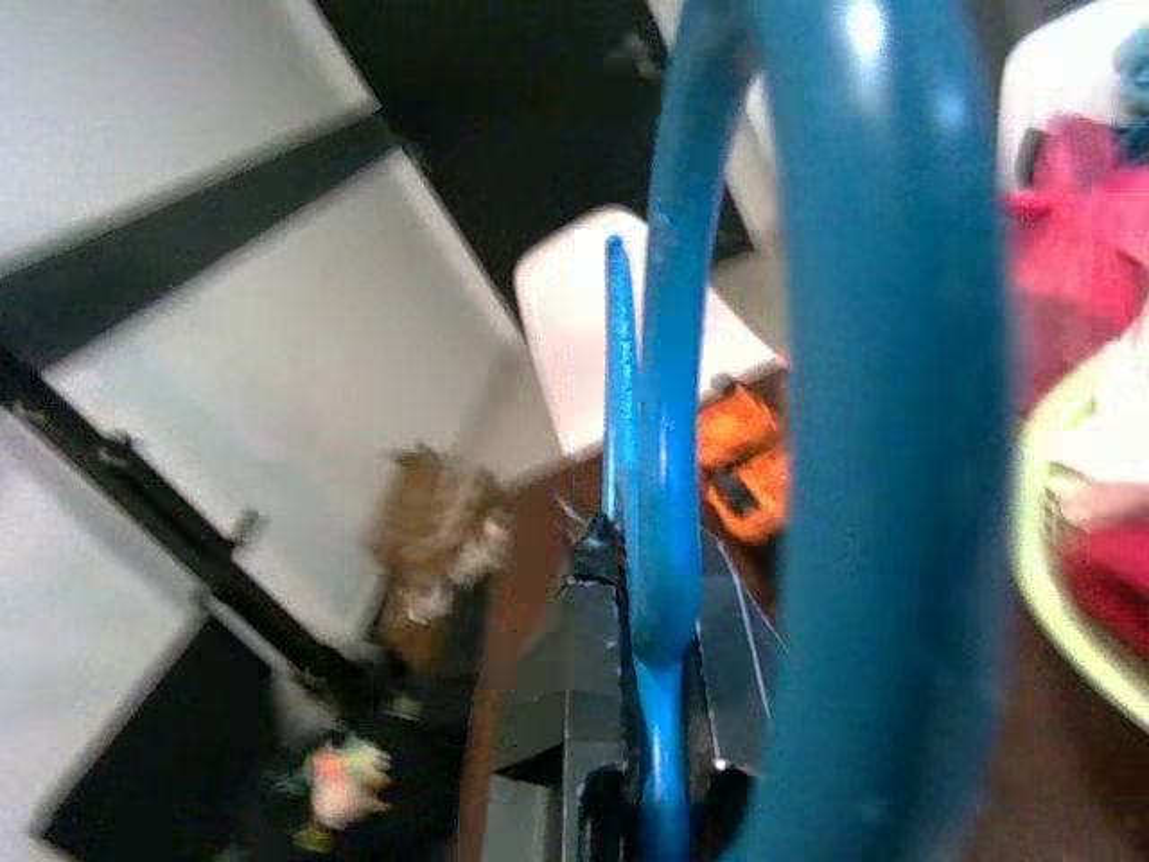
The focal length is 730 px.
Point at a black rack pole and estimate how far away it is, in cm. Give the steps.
Location: (110, 462)
Endpoints: (162, 545), (195, 509)
Apparent span = √((195 − 162)² + (545 − 509)²) = 49 px
Physical span ≈ 8.2 cm
Distance = focal length × physical span / apparent span = 730 × 8.2 / 49 = 122.2 cm
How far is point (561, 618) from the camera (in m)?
0.079
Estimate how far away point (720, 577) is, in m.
0.083
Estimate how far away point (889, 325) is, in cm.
3.7
